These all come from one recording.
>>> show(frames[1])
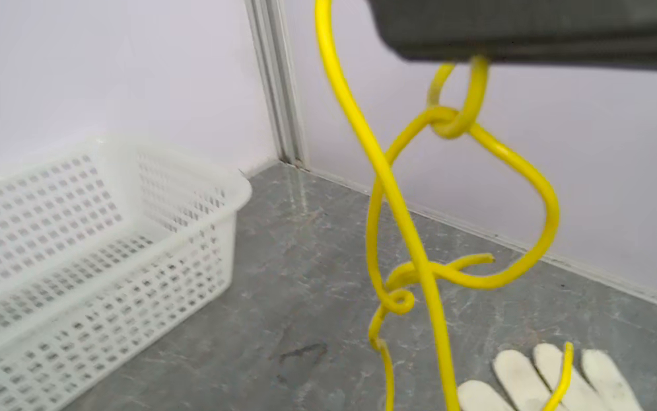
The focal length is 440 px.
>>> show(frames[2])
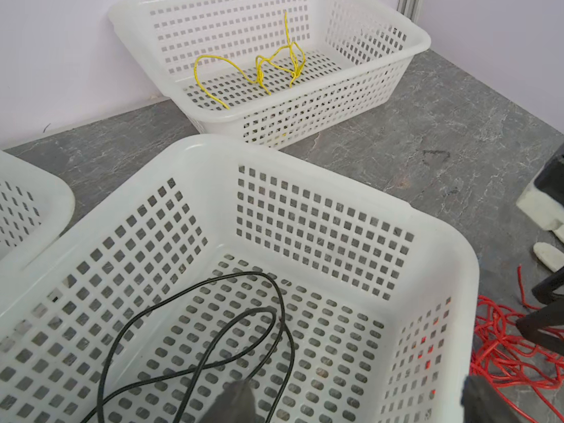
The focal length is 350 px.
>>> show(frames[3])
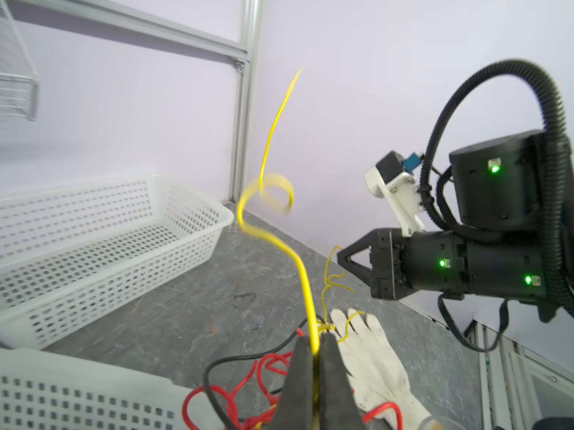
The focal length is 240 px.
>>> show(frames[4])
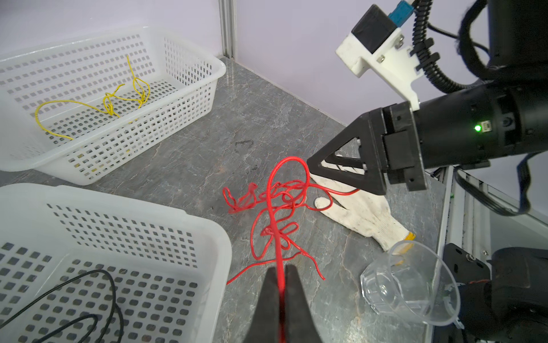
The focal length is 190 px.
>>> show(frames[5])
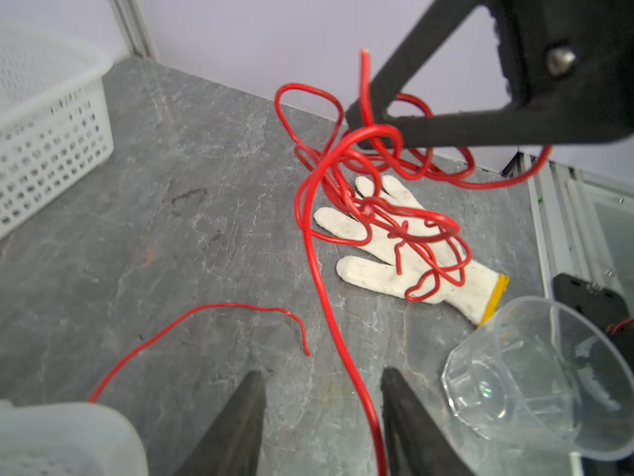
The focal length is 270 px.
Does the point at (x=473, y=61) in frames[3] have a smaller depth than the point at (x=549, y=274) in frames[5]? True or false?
False.
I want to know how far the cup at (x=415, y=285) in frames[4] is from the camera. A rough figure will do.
27 centimeters.
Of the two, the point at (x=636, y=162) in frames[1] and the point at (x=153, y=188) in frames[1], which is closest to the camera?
The point at (x=636, y=162) in frames[1].
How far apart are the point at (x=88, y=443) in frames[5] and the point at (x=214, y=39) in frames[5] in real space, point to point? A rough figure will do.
56 centimeters.
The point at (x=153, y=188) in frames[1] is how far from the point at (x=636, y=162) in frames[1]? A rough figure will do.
53 centimeters.
